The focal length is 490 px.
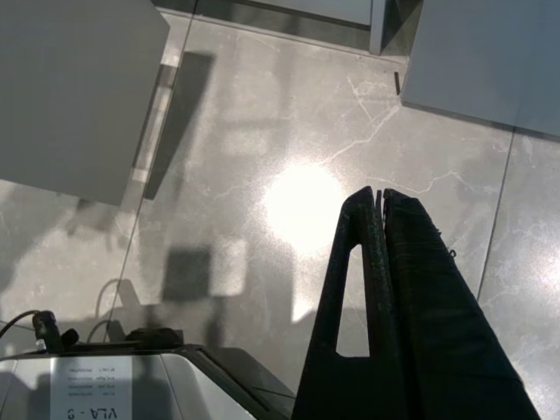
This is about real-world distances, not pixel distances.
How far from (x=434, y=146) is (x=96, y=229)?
0.60 metres

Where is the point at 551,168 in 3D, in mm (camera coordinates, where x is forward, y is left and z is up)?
(755, -451, 71)

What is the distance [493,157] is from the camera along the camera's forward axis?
2.539 feet

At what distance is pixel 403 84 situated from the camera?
0.73 m

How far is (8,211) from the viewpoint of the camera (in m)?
0.91

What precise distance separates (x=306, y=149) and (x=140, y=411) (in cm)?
46.9

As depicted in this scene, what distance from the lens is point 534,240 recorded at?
751mm

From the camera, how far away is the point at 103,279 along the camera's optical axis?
86.9cm

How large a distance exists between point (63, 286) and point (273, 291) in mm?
366

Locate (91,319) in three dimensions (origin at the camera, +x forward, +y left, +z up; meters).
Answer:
(0.866, 0.321, -0.188)

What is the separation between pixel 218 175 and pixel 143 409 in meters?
0.40

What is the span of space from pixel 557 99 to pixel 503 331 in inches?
14.79

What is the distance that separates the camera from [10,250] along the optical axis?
0.90 metres

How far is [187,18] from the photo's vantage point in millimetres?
884

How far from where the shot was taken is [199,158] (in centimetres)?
85.9

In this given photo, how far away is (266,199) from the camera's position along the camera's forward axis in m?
0.83

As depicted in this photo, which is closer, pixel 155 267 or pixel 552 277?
pixel 552 277

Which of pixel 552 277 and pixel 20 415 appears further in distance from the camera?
pixel 552 277

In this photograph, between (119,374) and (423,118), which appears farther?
(423,118)

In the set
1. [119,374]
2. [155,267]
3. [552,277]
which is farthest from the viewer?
[155,267]

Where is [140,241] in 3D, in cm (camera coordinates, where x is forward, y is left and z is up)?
(86.4, 23.6, -5.4)

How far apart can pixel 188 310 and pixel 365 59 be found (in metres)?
0.53

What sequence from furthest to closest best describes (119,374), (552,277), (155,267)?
1. (155,267)
2. (552,277)
3. (119,374)
